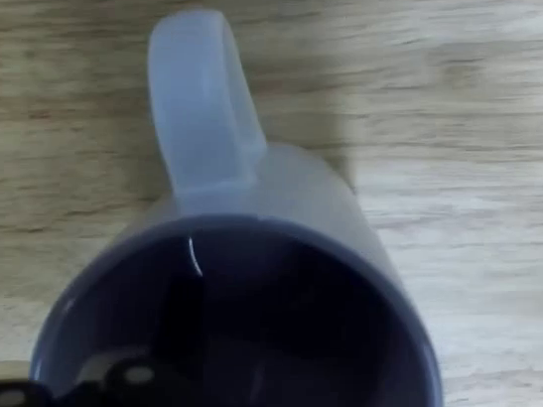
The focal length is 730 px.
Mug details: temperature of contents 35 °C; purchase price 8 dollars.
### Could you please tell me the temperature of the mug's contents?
35 °C

### From the camera, how far is point (131,98)? Answer in cm.
Around 25.8 centimeters.

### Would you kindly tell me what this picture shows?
The picture shows a light-coloured mug with a dark inside on a wood-grain surface, with part of something black at the bottom left edge.

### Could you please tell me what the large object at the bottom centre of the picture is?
A mug

### How far into the scene is the mug at (316,303), counting from the camera? Answer in cm.
Around 26.0 centimeters.

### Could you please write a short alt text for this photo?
A close-up view looking down at a pale mug with a dark interior on a wooden surface.

### how far away is point (459,131) from the camera in this shot
Answer in cm.
Around 25.5 centimeters.

